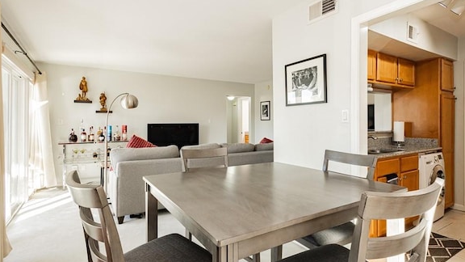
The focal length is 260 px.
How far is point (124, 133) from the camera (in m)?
5.590
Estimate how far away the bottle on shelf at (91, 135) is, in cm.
534.6
